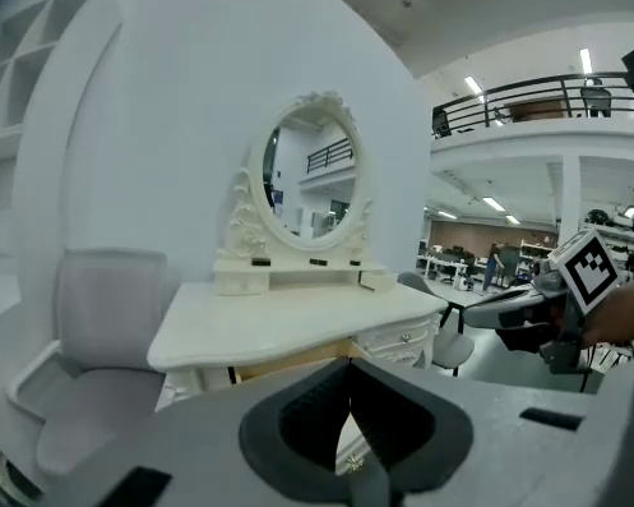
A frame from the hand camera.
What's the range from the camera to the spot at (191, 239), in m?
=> I'd estimate 0.649 m.
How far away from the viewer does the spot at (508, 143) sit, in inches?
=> Depth: 65.8 in.
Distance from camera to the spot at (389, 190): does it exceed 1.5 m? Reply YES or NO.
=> NO
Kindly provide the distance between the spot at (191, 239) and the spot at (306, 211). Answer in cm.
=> The distance is about 46.3 cm.
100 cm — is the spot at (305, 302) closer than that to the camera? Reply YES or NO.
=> YES
